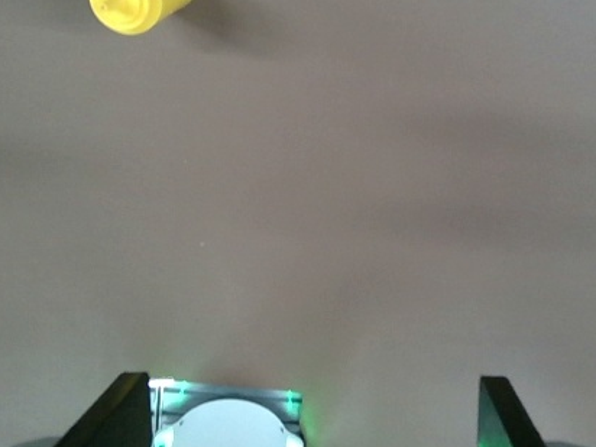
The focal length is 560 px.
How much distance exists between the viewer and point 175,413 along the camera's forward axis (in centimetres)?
73.6

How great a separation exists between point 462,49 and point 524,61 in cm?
6.5

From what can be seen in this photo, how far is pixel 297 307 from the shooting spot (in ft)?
2.184

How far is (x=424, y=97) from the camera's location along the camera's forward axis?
1.783 ft

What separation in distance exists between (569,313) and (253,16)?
0.506m

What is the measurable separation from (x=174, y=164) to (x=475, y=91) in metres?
0.314

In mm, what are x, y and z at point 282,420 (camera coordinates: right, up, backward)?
(-18, -252, -744)

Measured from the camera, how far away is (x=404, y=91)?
0.541 meters

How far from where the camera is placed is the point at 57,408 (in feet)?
2.424

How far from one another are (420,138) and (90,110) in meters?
0.328

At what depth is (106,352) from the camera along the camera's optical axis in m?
0.699

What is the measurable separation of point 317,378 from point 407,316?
5.56 inches

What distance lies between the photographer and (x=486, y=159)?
0.574 metres

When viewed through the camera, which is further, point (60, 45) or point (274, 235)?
point (274, 235)

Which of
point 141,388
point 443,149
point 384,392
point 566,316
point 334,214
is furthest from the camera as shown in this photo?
point 384,392

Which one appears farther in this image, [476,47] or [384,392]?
[384,392]

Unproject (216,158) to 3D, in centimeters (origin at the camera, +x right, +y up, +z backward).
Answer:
(-8.2, 6.7, -58.1)

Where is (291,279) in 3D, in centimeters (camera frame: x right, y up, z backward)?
(-0.6, -6.3, -64.8)

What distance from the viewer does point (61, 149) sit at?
580 millimetres

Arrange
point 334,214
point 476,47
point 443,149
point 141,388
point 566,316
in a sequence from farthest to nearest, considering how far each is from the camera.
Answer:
point 566,316
point 334,214
point 443,149
point 476,47
point 141,388

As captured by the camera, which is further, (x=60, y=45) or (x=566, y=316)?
(x=566, y=316)

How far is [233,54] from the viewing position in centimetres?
52.9

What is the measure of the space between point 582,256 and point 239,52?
1.472 ft
